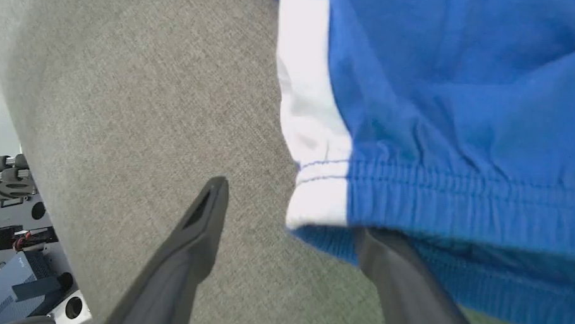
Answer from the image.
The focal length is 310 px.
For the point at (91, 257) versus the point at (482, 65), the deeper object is the point at (91, 257).
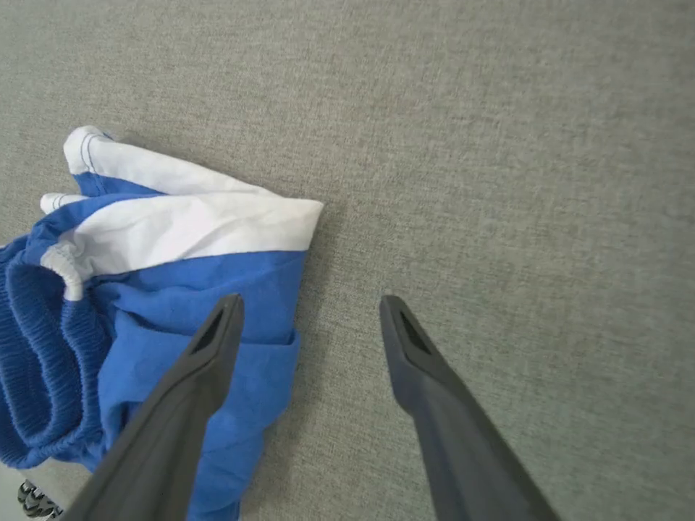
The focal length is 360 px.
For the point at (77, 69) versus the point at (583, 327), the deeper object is the point at (77, 69).
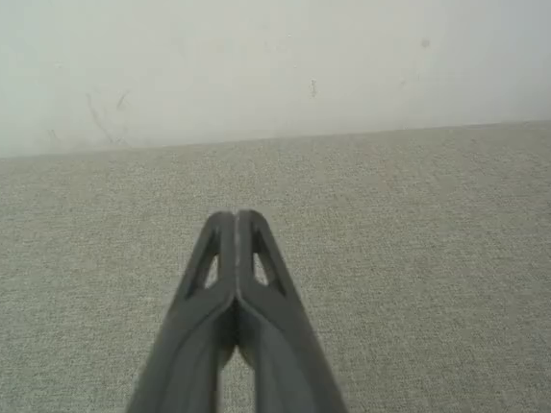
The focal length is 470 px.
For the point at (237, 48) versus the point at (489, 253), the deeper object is the point at (237, 48).
